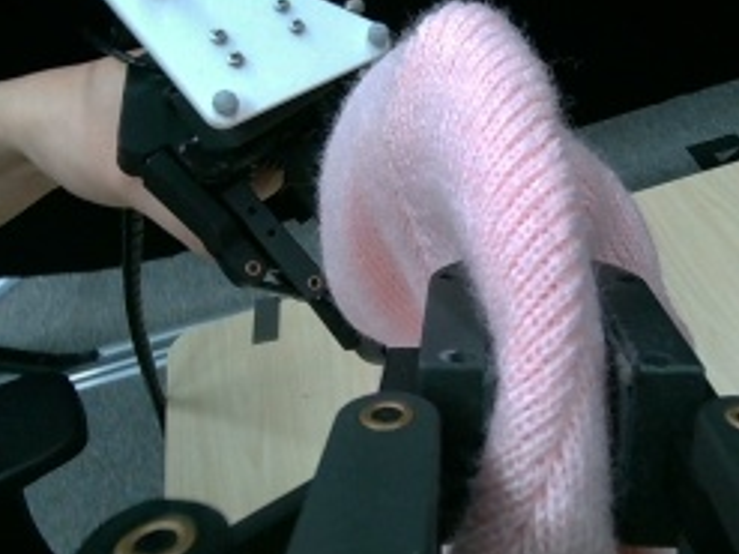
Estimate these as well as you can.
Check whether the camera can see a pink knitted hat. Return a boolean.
true
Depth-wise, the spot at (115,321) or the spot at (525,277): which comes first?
spot at (525,277)
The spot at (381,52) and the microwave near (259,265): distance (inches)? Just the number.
no microwave visible
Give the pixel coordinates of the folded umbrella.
no folded umbrella visible
